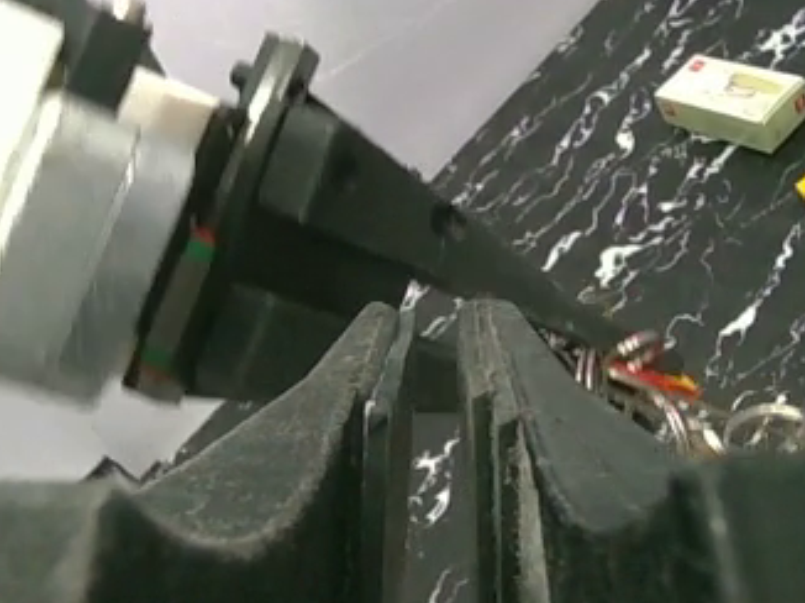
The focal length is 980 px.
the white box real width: 6.0 centimetres
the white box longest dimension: 11.8 centimetres
